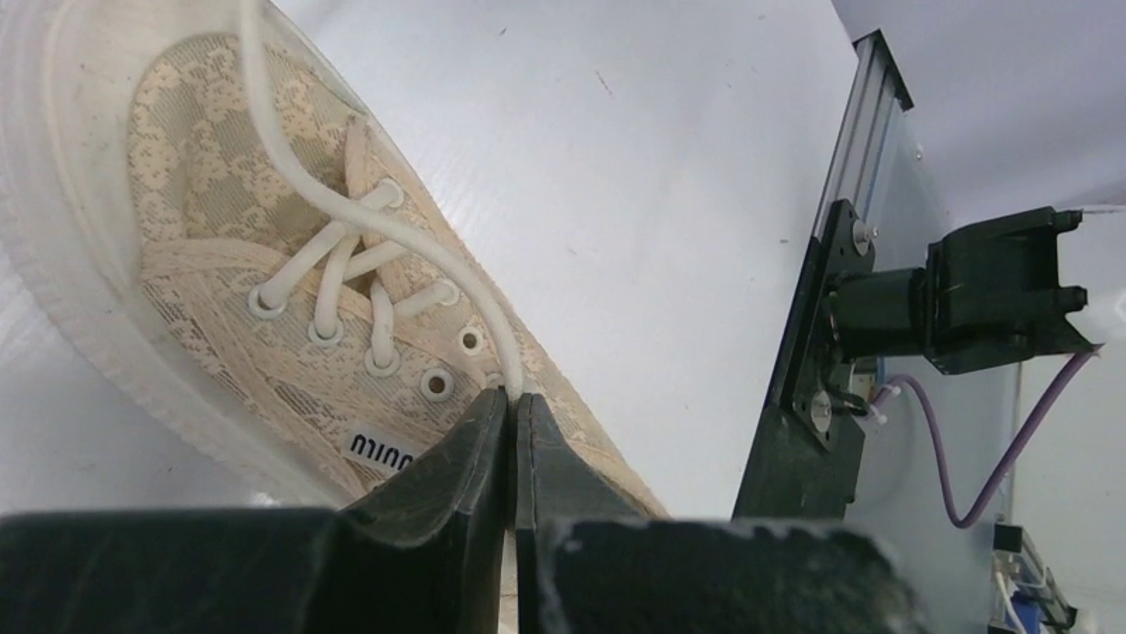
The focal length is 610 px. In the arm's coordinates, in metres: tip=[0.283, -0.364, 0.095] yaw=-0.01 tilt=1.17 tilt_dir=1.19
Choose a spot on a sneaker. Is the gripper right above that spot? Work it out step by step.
Sneaker: pixel (299, 330)
Where the gripper would land: (367, 406)
Gap right in the picture ≈ -0.043 m
Gap up in the picture ≈ 0.018 m
Picture right, in the arm's axes = (cos(yaw), sin(yaw)) = (cos(-0.01), sin(-0.01)) = (1.000, -0.010)
Picture up, in the arm's axes = (-sin(yaw), cos(yaw)) = (0.010, 1.000)
Move = gap right · picture right + gap up · picture up = -0.043 · (1.000, -0.010) + 0.018 · (0.010, 1.000) = (-0.043, 0.018) m
Goal = tip + move = (0.283, -0.364) + (-0.043, 0.018) = (0.240, -0.346) m
Length of the move = √((-0.043)² + 0.018²) = 0.047 m
Lined up (within 0.02 m)? 0.047 ≥ 0.02, so no
